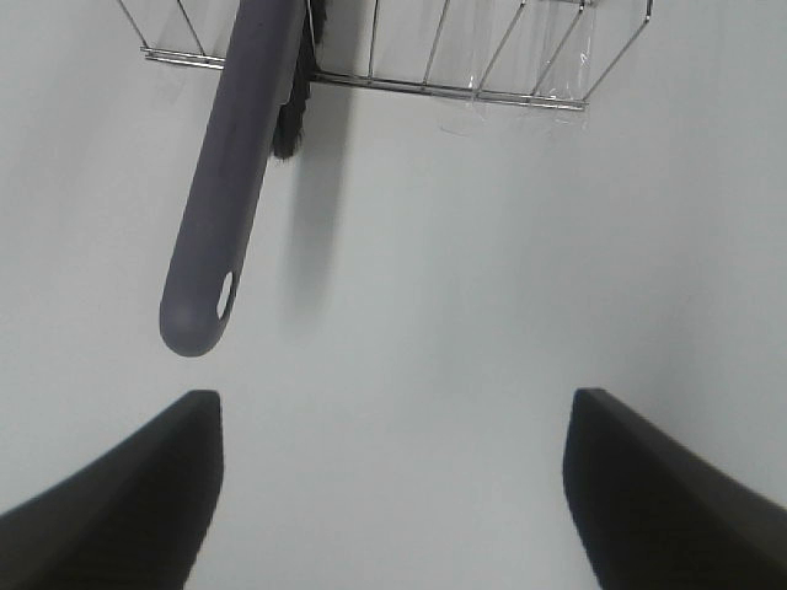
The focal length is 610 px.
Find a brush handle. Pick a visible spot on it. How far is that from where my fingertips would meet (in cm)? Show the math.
Where the fingertips would meet: at (394, 433), depth: about 12.0 cm
Brush handle: at (234, 197), depth: about 27.4 cm
Ahead = object depth - fingertip depth = 27.4 - 12.0 = 15.4 cm
Right of the fingertips: about -7.1 cm
Down from the fingertips: about -6.5 cm
Total distance = sqrt(ahead^2 + right^2 + down^2) = sqrt(15.4^2 + (-7.1)^2 + (-6.5)^2) = 18.2 cm
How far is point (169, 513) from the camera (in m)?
0.093
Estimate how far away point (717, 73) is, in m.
0.432
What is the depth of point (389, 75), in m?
0.421
